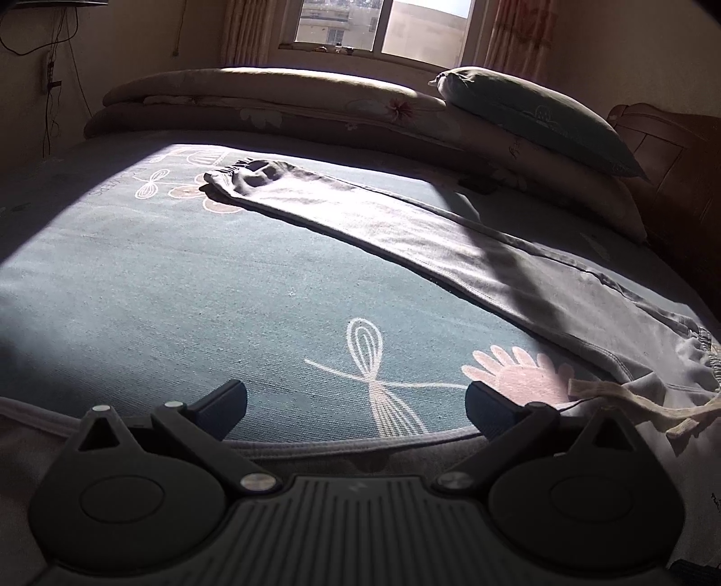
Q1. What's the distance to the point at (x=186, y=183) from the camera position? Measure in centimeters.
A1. ~44.6 centimeters

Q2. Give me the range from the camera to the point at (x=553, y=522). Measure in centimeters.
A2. ~4.2 centimeters

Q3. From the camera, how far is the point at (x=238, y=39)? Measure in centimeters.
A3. ~171.6 centimeters

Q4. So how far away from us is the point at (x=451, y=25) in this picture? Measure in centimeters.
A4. ~178.9 centimeters

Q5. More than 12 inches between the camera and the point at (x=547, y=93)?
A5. yes

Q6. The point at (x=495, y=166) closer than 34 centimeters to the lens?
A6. no

